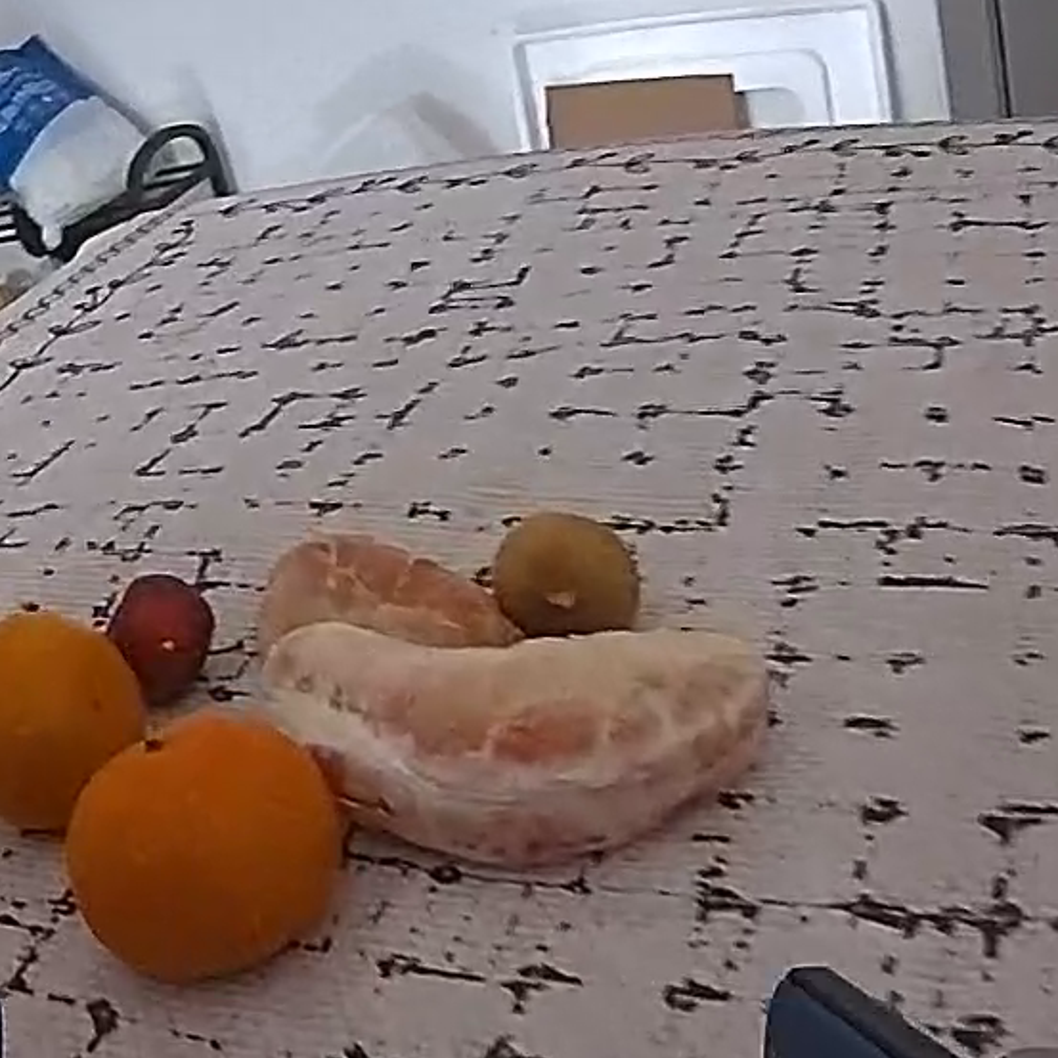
Operator: Starting from the centre of the picture, which direction leads away from the small orange fruit near (215, 840), left or right?
Robot: Right.
Operator: Seen by the camera, which item is not farther right, the small orange fruit near (215, 840) or the brown-green fruit near (565, 573)?
Robot: The small orange fruit.
